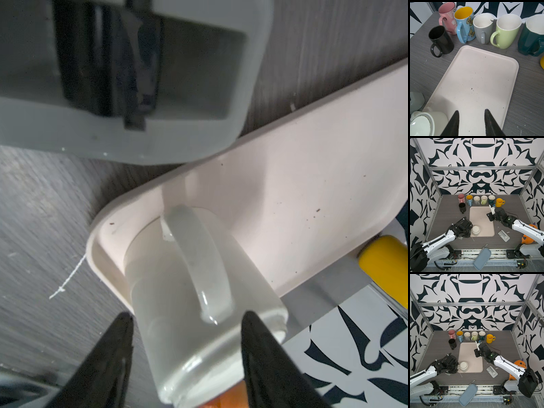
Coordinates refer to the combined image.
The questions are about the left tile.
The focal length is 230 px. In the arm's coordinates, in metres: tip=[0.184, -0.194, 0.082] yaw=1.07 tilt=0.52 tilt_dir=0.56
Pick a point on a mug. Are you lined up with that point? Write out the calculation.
Mug: at (178, 311)
Going straight down, the gripper lands at: (134, 217)
Gap right in the picture ≈ 0.002 m
Gap up in the picture ≈ -0.012 m
Picture right, in the arm's axes = (cos(yaw), sin(yaw)) = (cos(1.07), sin(1.07)) = (0.480, 0.877)
Picture up, in the arm's axes = (-sin(yaw), cos(yaw)) = (-0.877, 0.480)
Move = gap right × picture right + gap up × picture up = 0.002 × (0.480, 0.877) + (-0.012) × (-0.877, 0.480) = (0.011, -0.004) m
New position = tip + move = (0.184, -0.194) + (0.011, -0.004) = (0.195, -0.198) m
Length of the move = √(0.011² + (-0.004)²) = 0.012 m
Lined up (within 0.02 m)? 0.012 < 0.02, so yes
